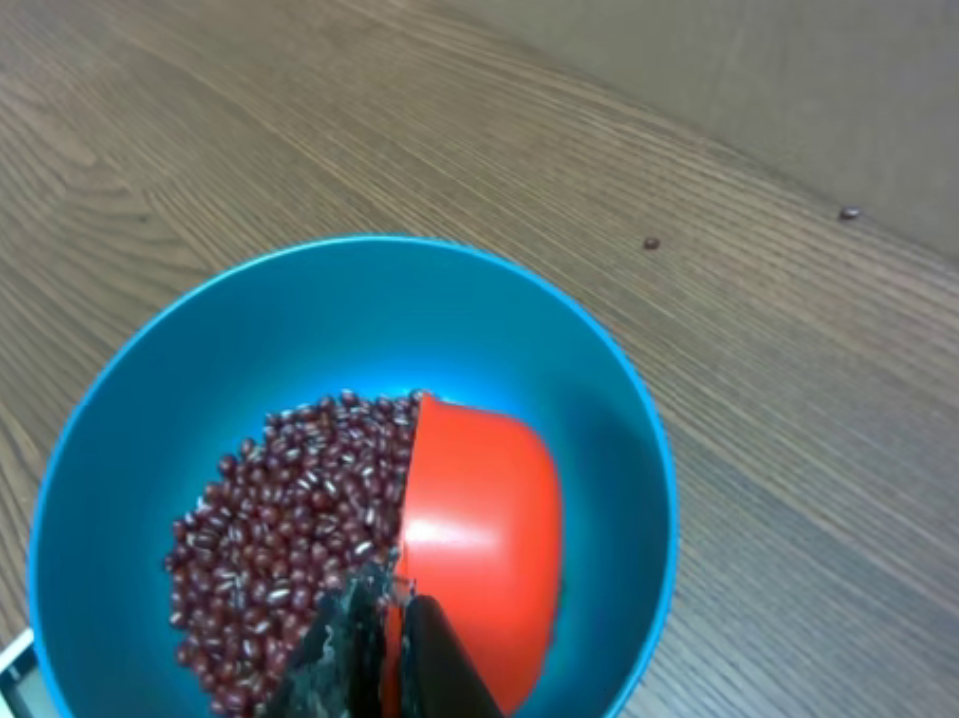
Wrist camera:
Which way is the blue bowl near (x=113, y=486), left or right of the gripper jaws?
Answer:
left
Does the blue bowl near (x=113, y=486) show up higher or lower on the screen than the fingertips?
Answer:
higher
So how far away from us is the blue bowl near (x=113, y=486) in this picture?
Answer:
207 mm
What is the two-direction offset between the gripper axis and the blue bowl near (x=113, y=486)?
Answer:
87 mm left; 45 mm down
